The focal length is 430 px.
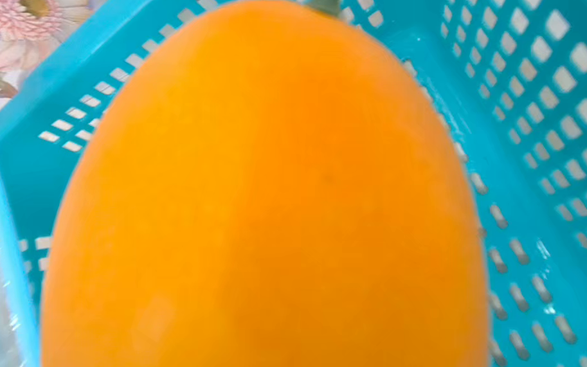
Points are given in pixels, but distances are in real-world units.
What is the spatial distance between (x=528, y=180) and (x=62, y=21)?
288 millimetres

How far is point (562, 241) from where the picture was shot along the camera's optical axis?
0.18 m

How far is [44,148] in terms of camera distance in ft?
0.66

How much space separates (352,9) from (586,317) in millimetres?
149

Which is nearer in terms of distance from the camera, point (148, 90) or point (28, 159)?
point (148, 90)

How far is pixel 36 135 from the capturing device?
0.634ft

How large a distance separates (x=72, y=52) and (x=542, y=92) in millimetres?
182

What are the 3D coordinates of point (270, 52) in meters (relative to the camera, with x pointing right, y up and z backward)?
(-0.004, 0.018, -0.062)

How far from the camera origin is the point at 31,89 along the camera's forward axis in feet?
0.60

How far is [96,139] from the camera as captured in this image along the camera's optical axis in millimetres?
66

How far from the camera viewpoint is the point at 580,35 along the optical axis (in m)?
0.12

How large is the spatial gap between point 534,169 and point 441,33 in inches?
2.59

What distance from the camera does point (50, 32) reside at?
0.912 ft

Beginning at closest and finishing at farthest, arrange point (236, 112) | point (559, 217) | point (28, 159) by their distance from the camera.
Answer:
point (236, 112), point (559, 217), point (28, 159)

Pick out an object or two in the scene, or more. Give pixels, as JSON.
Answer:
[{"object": "orange mango", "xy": [264, 274]}]

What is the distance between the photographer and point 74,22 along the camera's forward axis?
277mm

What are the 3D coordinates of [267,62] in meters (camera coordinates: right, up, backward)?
(-0.004, 0.016, -0.061)
